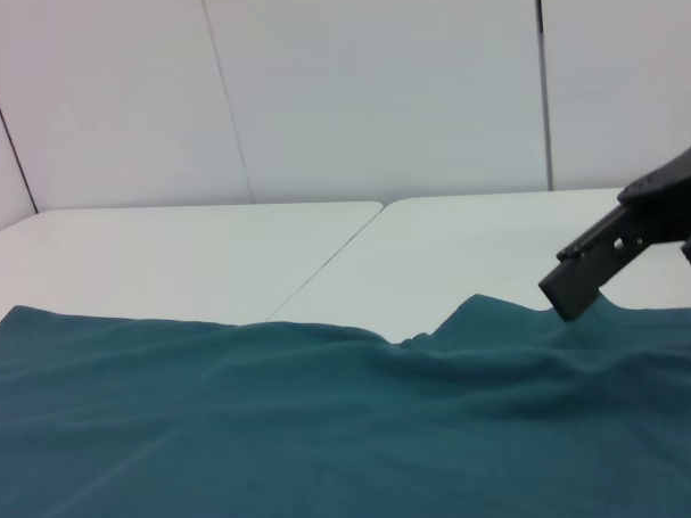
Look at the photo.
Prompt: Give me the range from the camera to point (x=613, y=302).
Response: 52.0 cm

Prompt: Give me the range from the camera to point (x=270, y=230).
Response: 81.9 cm

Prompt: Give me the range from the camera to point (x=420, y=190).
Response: 83.8 cm

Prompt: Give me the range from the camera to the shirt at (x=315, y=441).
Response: 42.5 cm

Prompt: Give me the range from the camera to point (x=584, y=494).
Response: 34.8 cm

